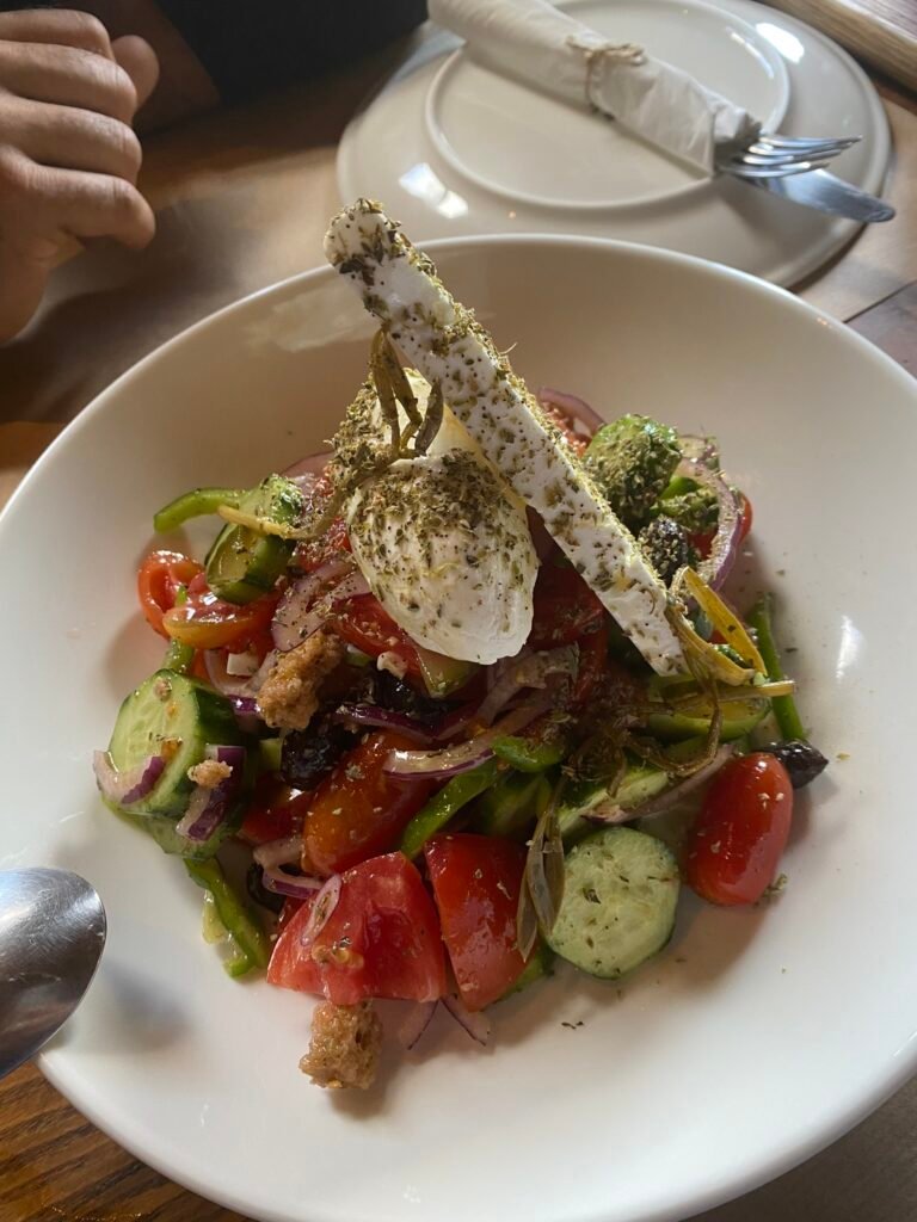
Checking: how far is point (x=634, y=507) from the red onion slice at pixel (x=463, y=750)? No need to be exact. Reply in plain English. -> The distance from point (x=634, y=507) to the red onion slice at pixel (x=463, y=750) is 100 mm.
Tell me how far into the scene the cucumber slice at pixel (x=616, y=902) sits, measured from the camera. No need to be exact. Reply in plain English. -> The distance between the lens and the cucumber slice at pixel (x=616, y=902) is 370 mm.
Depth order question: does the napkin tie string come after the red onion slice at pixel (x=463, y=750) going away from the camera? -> Yes.
